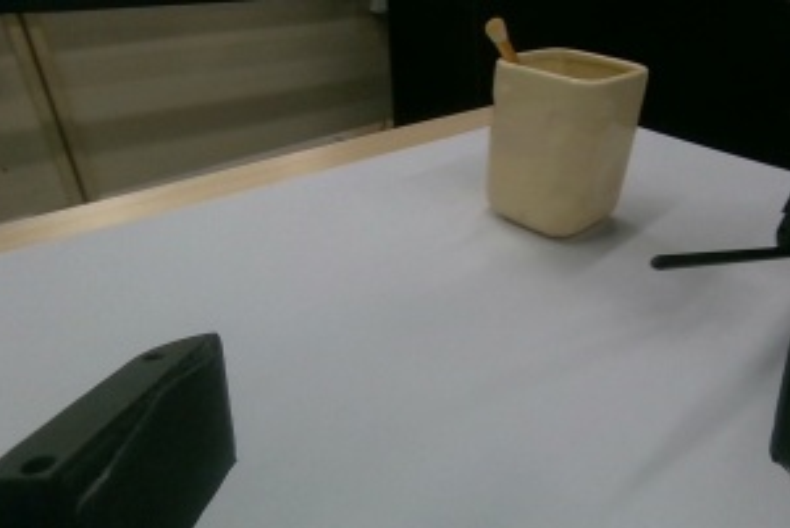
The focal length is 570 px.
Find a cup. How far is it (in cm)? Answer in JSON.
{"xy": [568, 95], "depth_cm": 34.4}
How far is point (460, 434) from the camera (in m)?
0.252
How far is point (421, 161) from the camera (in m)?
0.517
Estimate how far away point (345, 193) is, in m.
0.453
